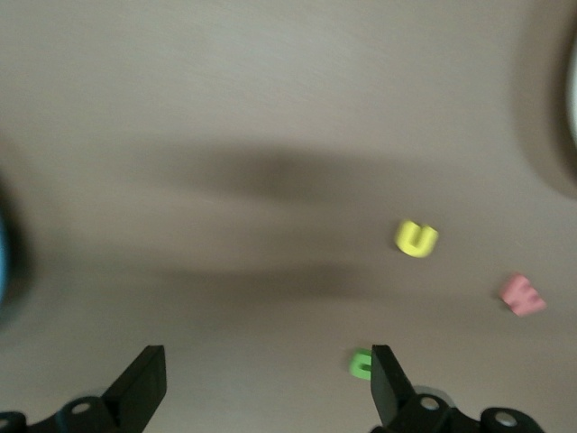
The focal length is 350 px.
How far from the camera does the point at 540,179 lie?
25.3 centimetres

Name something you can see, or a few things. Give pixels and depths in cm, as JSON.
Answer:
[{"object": "green arch letter", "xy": [361, 363], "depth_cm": 28.9}, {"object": "yellow arch letter", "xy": [415, 238], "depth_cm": 26.1}]

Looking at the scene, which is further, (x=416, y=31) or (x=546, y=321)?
(x=546, y=321)

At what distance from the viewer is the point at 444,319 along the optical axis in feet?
0.943

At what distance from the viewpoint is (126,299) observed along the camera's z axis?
0.870 ft

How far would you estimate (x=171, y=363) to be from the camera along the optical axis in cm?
28.6

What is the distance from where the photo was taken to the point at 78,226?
245 mm

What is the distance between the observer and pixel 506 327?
29.4cm

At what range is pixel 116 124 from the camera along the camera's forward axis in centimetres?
22.6

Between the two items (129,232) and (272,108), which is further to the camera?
(129,232)

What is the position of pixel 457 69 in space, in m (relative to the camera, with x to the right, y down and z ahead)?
(0.109, -0.099, 0.227)

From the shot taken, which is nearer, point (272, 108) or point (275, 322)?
point (272, 108)

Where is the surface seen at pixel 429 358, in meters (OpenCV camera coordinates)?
(0.119, 0.119, 0.299)

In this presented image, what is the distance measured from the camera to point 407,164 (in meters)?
0.245

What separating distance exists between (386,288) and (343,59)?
170 millimetres

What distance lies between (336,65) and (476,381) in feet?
0.960

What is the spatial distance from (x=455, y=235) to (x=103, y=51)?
271 mm

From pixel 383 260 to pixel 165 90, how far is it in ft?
0.636
